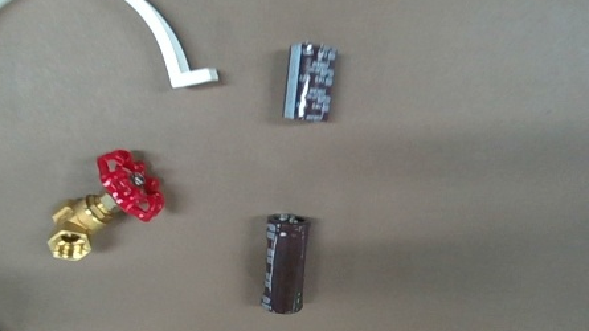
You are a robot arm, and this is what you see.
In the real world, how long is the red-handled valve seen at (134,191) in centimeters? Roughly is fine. 5 centimeters.
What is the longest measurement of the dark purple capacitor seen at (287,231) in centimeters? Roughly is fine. 6 centimeters.
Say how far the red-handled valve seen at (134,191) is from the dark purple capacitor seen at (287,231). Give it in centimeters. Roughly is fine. 10 centimeters.
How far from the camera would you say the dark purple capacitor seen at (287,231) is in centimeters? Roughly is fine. 33 centimeters.
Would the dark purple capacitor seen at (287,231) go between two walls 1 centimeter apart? No.
